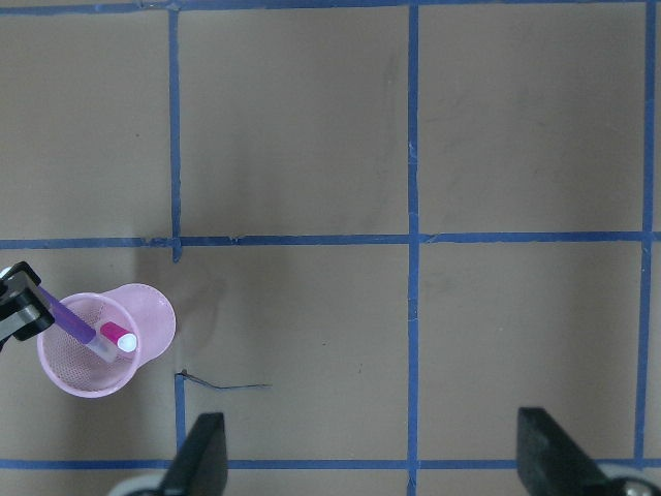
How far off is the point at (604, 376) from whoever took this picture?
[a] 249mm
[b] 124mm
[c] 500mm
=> c
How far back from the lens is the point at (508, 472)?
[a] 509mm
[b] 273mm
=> a
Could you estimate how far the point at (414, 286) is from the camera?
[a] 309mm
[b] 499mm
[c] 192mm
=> b
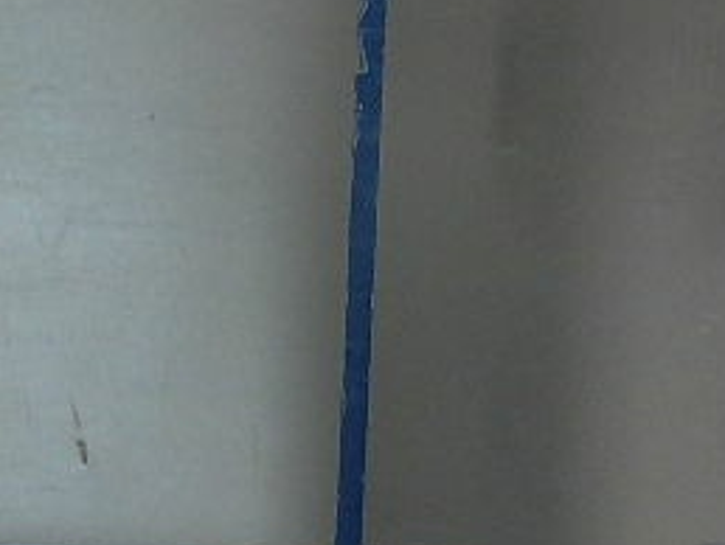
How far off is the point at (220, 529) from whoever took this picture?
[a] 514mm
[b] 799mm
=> a
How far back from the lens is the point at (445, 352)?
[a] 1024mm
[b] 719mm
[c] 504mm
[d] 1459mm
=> c
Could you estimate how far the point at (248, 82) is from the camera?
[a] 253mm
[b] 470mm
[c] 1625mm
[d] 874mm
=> b
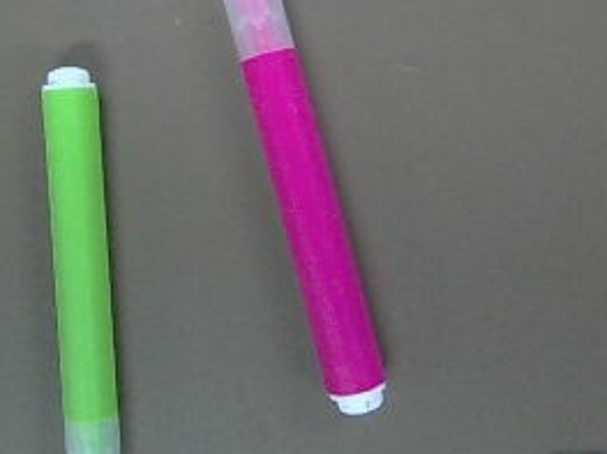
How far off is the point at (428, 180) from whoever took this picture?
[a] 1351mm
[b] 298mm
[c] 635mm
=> b
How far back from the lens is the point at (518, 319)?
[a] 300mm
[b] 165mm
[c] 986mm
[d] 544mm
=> a
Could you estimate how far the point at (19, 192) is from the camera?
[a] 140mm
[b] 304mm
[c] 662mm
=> b
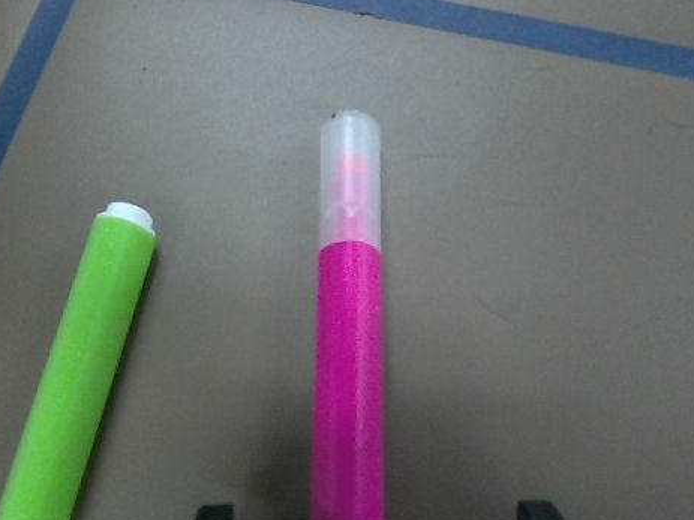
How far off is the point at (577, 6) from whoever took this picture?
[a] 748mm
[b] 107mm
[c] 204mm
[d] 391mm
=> c
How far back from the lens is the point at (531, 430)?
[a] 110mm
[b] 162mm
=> b
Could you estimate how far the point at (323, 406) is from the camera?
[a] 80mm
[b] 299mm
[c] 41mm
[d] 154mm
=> d
